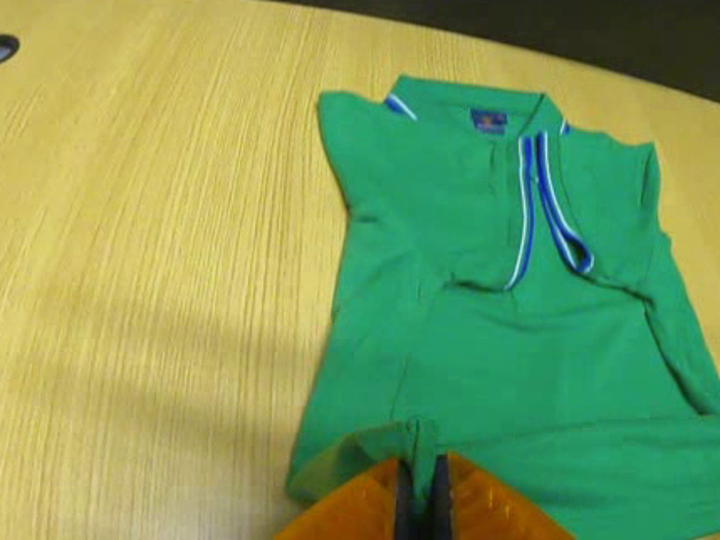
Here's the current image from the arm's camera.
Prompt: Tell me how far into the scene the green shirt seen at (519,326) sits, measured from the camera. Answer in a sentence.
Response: I'd estimate 29.3 centimeters.

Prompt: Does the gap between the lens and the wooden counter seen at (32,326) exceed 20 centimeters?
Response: Yes

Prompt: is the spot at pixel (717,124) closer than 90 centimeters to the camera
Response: Yes

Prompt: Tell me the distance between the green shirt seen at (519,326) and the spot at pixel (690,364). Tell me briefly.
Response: Around 12.4 centimeters, point to point.

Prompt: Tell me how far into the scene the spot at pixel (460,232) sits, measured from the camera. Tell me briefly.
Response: Around 31.8 centimeters.

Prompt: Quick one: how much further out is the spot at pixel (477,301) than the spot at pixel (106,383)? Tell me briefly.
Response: 5.9 centimeters.

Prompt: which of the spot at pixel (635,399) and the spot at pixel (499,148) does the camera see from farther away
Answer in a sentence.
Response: My answer is the spot at pixel (499,148).

